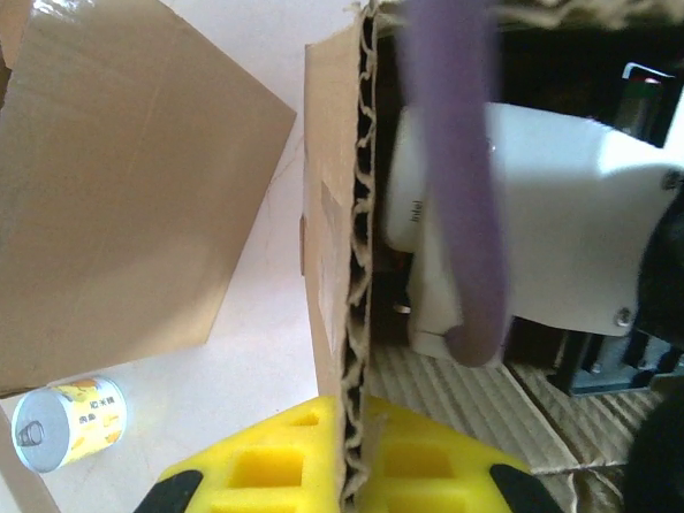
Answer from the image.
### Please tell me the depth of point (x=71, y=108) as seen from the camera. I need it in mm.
220 mm.

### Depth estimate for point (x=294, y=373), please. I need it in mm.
394 mm.

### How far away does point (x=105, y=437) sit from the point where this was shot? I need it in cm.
43.1 cm.

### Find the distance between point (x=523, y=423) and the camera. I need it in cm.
16.4 cm.

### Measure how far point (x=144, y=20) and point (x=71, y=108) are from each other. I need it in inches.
2.4 in.

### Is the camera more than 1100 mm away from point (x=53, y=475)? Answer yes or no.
No.

